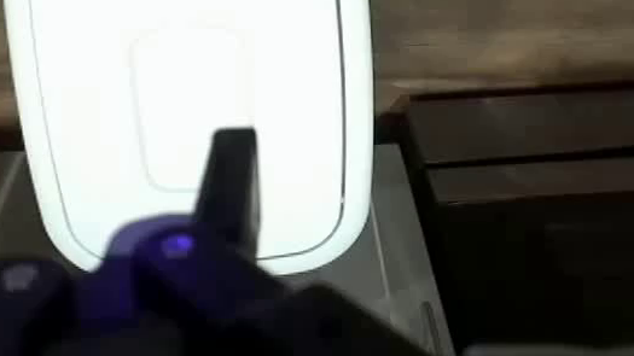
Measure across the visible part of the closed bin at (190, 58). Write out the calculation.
Real span ~ 30.5 cm
Edges: (9, 52), (370, 22)
Span in pixels = sqrt((370 - 9)**2 + (52 - 22)**2) = 362 px
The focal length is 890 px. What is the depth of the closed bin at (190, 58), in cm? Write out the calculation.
Depth = focal length * real span / span in pixels = 890 * 30.5 / 362 = 75.0 cm
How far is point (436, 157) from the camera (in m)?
1.198
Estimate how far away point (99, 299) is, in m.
0.112
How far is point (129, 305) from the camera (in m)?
0.112
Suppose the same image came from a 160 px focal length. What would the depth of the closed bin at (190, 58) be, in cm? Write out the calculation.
Depth = focal length * real span / span in pixels = 160 * 30.5 / 362 = 13.5 cm
